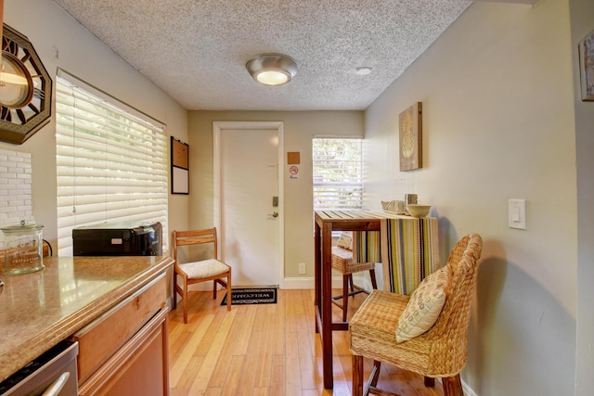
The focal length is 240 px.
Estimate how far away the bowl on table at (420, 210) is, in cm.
149.6
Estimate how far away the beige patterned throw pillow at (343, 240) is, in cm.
249.8
